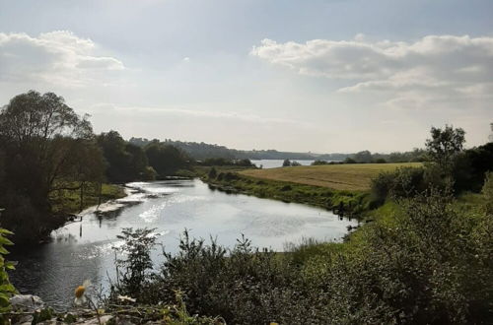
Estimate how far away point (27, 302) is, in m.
4.672
